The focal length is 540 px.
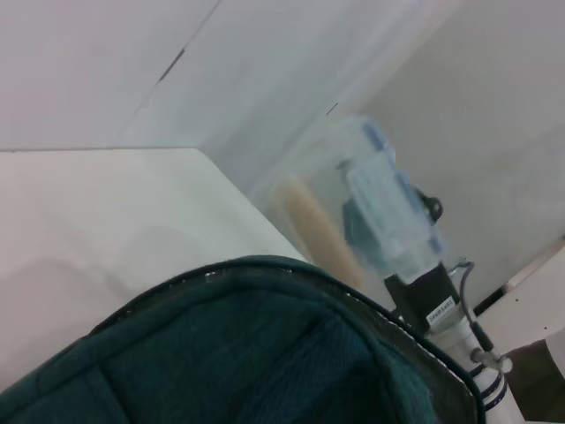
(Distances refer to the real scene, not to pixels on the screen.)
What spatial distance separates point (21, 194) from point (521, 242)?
4.895ft

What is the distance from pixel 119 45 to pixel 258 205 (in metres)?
1.108

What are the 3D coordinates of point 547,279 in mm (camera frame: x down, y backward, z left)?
(193, -1616, -806)

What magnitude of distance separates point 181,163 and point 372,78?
79.2 centimetres

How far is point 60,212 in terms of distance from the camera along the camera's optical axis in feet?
1.611

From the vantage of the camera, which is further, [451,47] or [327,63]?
[451,47]

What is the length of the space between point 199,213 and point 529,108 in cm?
119.6

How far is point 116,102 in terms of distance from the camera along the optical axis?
21.98 inches

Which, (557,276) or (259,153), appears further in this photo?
(557,276)

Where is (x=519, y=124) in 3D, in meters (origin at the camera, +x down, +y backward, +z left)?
(-0.254, -1.536, -0.686)

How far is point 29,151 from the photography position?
1.689ft

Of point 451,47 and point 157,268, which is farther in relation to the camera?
point 451,47

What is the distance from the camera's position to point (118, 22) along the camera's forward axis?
0.459 m

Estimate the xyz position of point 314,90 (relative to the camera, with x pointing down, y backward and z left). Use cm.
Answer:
(-24.6, -106.4, -7.5)

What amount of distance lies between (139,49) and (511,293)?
4.844ft

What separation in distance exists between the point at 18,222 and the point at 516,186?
4.774 ft

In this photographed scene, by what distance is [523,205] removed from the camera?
1588 millimetres

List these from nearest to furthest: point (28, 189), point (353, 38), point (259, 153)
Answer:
point (28, 189), point (353, 38), point (259, 153)

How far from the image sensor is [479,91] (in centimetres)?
153.8

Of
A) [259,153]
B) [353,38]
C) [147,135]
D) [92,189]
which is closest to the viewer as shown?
[92,189]

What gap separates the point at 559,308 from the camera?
1.608 meters

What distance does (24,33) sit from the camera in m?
0.390

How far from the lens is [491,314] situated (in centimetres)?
168.1
